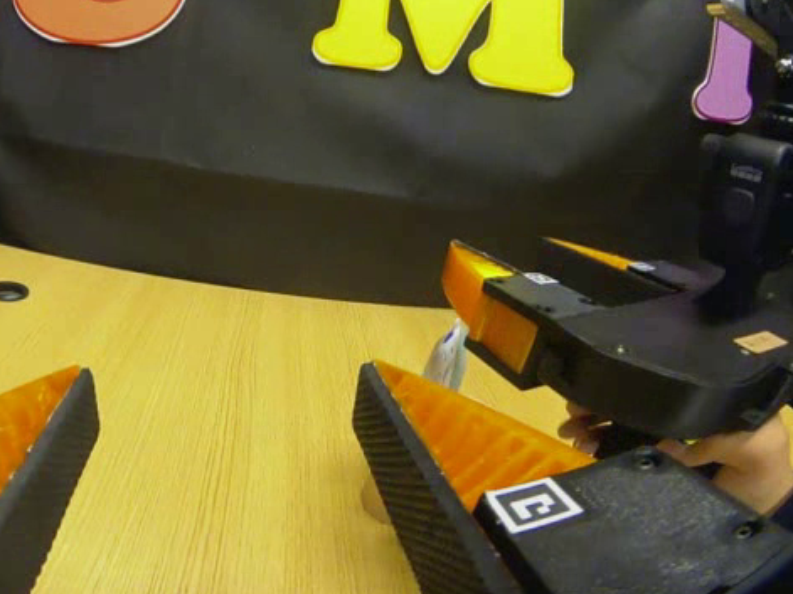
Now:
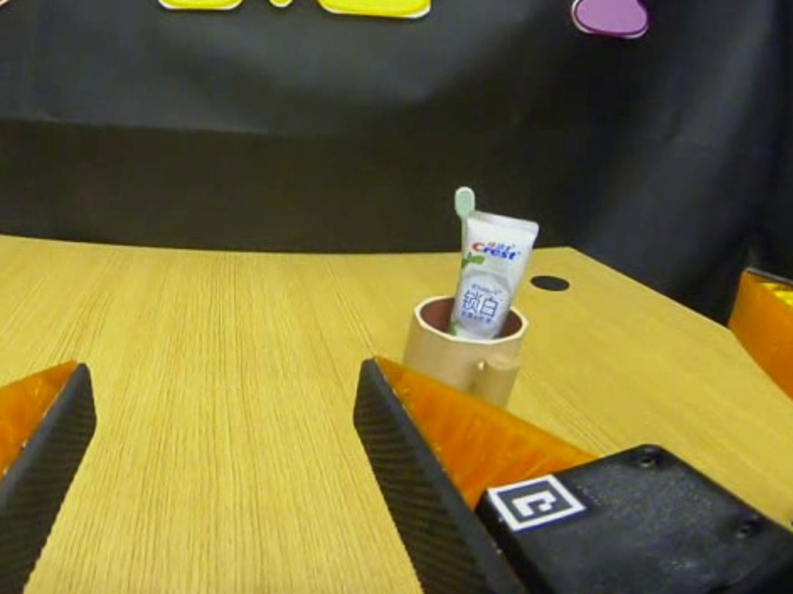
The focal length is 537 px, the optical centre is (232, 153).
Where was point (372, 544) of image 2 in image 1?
hidden
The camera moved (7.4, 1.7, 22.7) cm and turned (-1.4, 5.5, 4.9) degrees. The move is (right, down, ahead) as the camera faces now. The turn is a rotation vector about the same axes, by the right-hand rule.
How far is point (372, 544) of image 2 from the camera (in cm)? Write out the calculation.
Match in image 1: hidden, so can't triangulate
Depth: about 19.2 cm
